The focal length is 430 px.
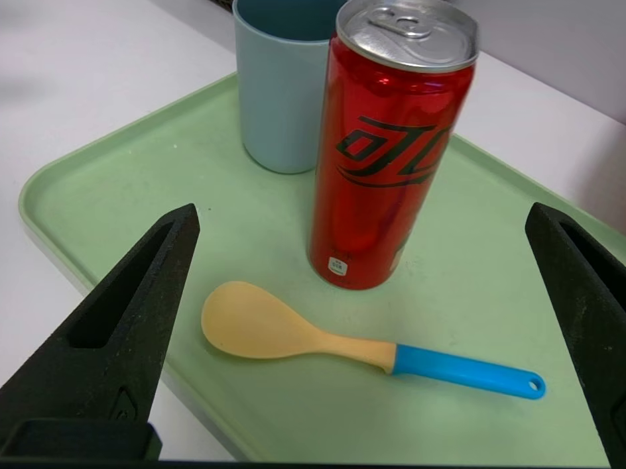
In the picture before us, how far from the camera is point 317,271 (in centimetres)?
25.6

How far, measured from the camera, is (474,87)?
41.0 cm

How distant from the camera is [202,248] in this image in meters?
0.266

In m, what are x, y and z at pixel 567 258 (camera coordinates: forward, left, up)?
(0.095, -0.058, -0.005)

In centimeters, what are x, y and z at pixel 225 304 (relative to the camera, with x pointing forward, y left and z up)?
(23.5, 4.7, -3.8)

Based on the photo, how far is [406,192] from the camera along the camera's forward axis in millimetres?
187

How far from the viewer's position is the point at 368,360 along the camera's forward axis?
22.2 cm

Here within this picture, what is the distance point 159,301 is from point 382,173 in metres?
0.112

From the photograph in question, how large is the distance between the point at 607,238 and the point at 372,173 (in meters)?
0.221

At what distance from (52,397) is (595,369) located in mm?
96

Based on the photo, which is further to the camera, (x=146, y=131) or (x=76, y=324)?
(x=146, y=131)

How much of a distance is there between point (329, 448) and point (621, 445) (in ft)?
0.499

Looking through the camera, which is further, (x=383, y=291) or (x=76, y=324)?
(x=383, y=291)

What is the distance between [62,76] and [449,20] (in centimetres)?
32.8

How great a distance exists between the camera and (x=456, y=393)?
225 mm

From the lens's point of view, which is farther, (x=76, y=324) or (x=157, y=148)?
(x=157, y=148)

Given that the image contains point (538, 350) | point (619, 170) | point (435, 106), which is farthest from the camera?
point (619, 170)

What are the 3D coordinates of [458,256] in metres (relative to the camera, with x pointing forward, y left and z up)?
(0.281, -0.096, -0.014)

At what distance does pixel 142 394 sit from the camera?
0.082 m

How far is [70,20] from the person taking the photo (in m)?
0.408

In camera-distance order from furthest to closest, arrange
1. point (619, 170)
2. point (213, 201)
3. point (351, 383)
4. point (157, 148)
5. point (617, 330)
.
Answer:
point (619, 170)
point (157, 148)
point (213, 201)
point (351, 383)
point (617, 330)

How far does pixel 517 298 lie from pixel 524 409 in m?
0.070

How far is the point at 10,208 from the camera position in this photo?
27.3cm
